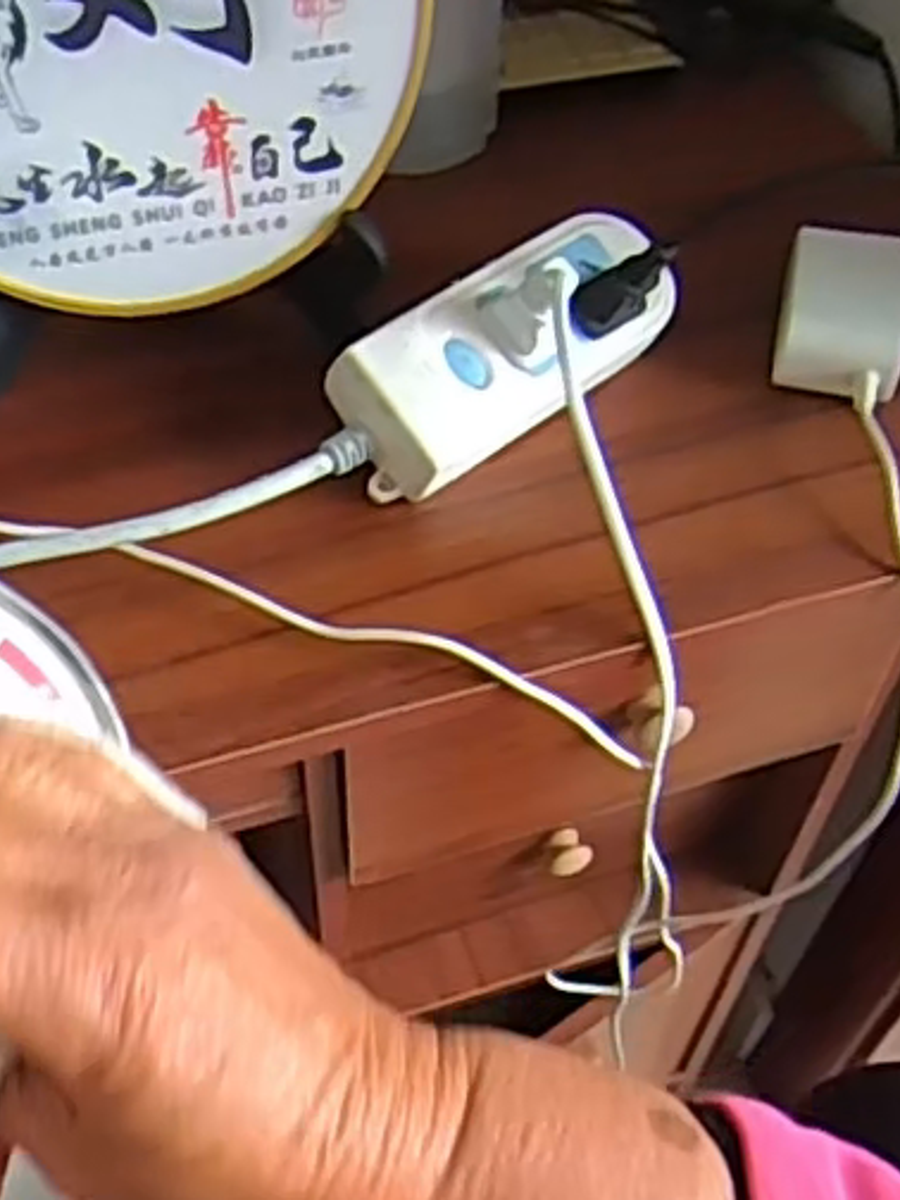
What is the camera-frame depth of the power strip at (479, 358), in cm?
46.5
